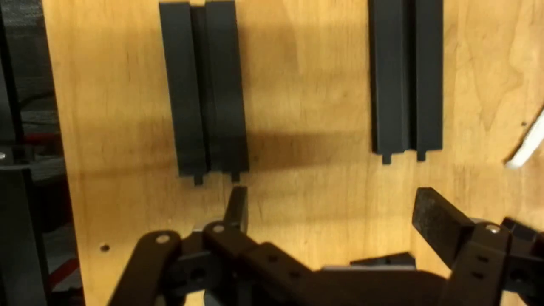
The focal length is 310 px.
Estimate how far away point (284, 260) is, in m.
0.09
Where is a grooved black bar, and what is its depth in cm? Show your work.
Pixel: (392, 122)
Endpoints: (371, 82), (408, 81)
Apparent span = sqrt((408 - 371)**2 + (82 - 81)**2) = 37 px
Real span ~ 3.5 cm
Depth = focal length * real span / apparent span = 310 * 3.5 / 37 = 29.3 cm
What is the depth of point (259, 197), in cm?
30.6
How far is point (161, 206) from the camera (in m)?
0.30
